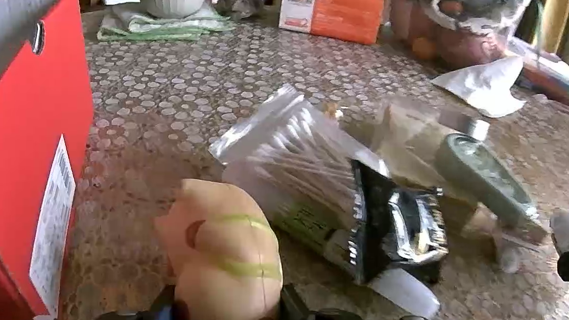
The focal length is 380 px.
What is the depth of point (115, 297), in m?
0.178
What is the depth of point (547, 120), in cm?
37.6
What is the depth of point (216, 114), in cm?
30.3
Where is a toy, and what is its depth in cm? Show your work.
Location: (219, 241)
Edge pixels: (176, 282), (279, 259)
Size in pixels = √((279 - 176)² + (282 - 259)²) = 106 px
Physical size ≈ 3.8 cm
Distance from the camera = focal length × physical size / size in pixels = 380 × 3.8 / 106 = 13.6 cm
